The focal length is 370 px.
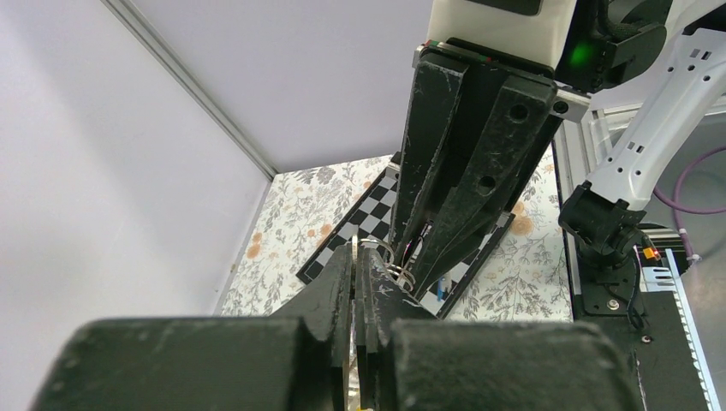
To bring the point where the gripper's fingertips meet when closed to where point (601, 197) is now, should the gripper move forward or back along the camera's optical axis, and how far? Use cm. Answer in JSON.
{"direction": "forward", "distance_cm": 30.2}

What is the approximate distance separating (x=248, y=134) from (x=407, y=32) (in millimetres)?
504

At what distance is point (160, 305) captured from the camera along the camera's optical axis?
2.439 feet

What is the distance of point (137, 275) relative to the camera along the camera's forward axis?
0.71 m

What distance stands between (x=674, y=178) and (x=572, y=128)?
19.4 centimetres

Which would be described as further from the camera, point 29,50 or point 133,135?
point 133,135

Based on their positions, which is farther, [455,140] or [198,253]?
[198,253]

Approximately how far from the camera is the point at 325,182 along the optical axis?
938 millimetres

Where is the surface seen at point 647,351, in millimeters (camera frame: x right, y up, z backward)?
(361, -181, -464)

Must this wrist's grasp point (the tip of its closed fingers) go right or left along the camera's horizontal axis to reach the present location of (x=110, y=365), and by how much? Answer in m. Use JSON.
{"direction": "left", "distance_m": 0.019}

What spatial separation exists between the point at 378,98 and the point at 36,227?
0.65 m

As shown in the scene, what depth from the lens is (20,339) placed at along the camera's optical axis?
0.54 metres

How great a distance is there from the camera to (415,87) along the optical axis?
16.4cm

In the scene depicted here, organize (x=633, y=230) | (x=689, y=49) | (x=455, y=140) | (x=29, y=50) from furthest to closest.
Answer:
(x=29, y=50) > (x=633, y=230) > (x=689, y=49) > (x=455, y=140)

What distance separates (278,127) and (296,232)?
271mm

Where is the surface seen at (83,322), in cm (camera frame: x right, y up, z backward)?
(-47.8, -19.2, -61.8)

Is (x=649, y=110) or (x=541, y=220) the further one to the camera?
(x=541, y=220)

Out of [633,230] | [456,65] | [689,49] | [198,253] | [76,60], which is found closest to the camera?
[456,65]

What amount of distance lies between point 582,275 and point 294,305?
0.58 metres

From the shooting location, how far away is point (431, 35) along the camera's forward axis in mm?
170

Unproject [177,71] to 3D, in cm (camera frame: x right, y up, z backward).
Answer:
(-41.5, 30.6, -81.0)

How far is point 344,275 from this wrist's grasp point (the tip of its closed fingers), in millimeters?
41

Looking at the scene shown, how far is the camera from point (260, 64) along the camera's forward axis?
0.78 meters

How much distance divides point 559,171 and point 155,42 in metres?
0.85

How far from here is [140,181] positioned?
730 mm

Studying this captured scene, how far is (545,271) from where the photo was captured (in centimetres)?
58.0

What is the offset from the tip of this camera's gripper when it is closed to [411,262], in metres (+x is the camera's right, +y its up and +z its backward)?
(0.025, -0.007, -0.031)
